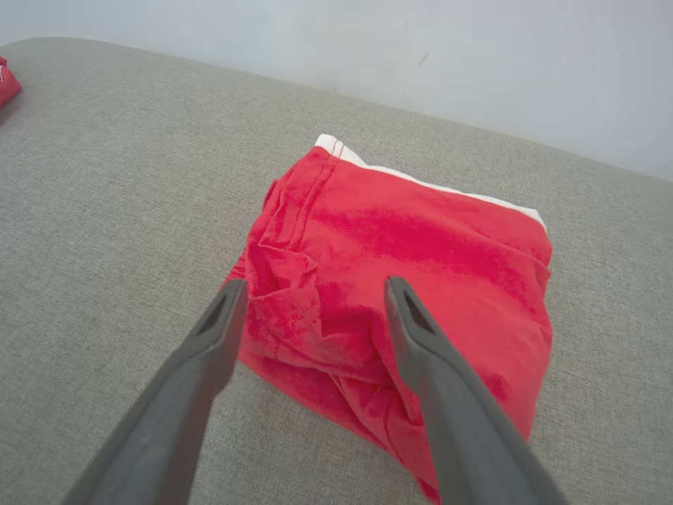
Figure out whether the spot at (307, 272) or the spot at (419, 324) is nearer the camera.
spot at (419, 324)
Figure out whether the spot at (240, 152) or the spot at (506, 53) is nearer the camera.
spot at (240, 152)
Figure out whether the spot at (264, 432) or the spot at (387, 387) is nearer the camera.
spot at (387, 387)
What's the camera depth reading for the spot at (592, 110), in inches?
17.9
